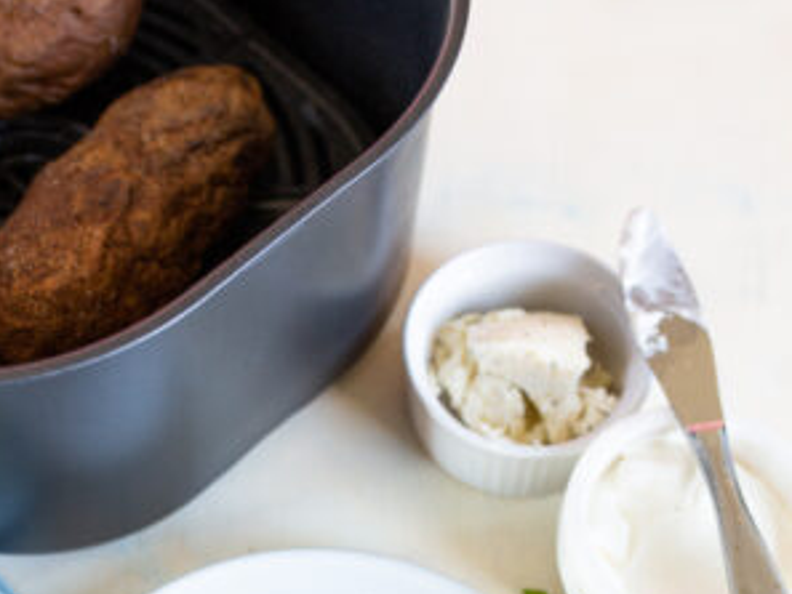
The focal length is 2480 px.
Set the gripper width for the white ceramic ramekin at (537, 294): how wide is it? 3.0 in
